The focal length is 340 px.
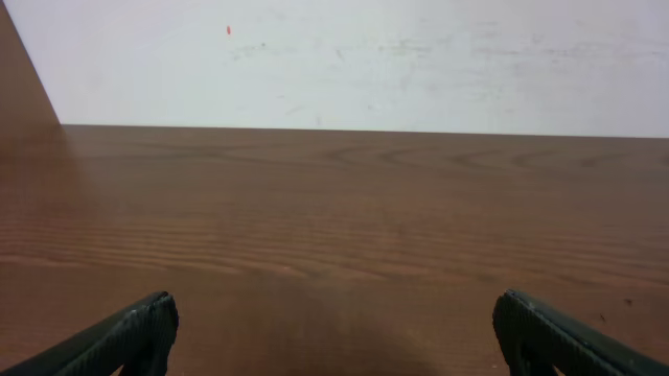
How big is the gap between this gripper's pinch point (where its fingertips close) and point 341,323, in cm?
19.8

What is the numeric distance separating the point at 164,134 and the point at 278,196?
30.3 cm

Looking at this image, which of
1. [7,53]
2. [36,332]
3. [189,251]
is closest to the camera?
[36,332]

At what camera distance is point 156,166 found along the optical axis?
49.8 cm

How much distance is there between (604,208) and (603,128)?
0.249 m

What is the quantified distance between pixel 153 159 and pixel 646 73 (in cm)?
78.4

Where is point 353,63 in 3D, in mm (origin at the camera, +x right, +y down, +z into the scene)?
(26, -202, 545)

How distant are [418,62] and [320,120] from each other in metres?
0.189

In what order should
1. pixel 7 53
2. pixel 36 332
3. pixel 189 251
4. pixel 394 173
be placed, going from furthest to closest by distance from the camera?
1. pixel 7 53
2. pixel 394 173
3. pixel 189 251
4. pixel 36 332

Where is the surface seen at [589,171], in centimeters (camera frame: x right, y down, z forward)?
(36.8, -2.5, 49.1)

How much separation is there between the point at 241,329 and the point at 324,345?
68mm

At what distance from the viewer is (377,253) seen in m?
0.347

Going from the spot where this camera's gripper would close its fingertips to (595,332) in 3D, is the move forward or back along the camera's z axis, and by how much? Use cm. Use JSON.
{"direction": "back", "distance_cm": 2.8}

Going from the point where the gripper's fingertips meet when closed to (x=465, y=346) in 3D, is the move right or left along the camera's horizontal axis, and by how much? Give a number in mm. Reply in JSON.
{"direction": "right", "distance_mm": 100}

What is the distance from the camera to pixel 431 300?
0.297 metres

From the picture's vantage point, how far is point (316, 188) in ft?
1.475

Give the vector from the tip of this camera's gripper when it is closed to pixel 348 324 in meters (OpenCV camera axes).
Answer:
(0.010, 0.077, 0.181)

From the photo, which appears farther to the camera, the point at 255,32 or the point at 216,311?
the point at 255,32

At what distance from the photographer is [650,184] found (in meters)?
0.463

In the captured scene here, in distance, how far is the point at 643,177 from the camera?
1.570ft

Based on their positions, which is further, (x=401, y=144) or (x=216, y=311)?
(x=401, y=144)

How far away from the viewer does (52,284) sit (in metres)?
0.309

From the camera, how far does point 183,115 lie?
1.992 ft

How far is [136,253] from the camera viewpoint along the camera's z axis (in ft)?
1.131

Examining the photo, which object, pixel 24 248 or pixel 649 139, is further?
pixel 649 139

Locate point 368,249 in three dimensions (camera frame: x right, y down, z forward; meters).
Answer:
(0.032, 0.063, 0.352)

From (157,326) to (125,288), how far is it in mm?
270
